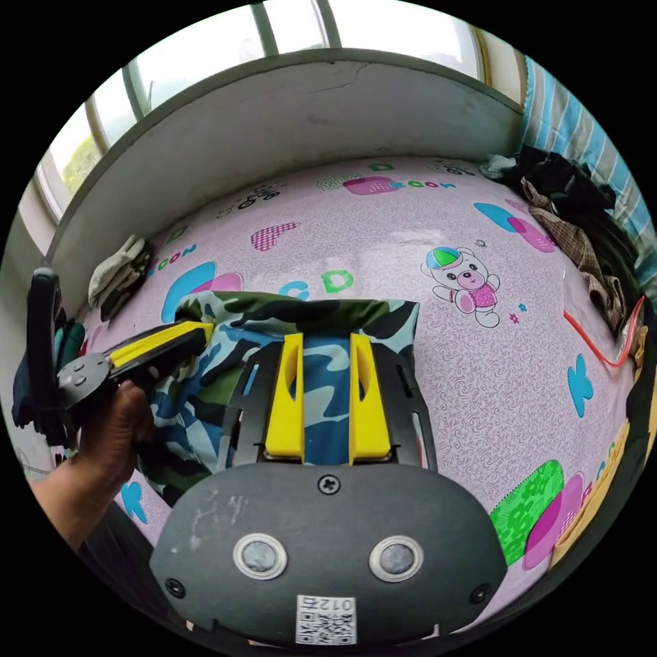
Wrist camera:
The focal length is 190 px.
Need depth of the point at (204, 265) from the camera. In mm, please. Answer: About 344 mm.
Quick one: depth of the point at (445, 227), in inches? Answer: About 11.4 in.
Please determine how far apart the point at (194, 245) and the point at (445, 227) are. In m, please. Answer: Estimated: 0.594 m.
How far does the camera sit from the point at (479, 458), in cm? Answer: Its depth is about 13.0 cm.
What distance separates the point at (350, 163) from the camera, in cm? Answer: Approximately 53.4 cm.
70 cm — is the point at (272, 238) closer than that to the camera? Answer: yes
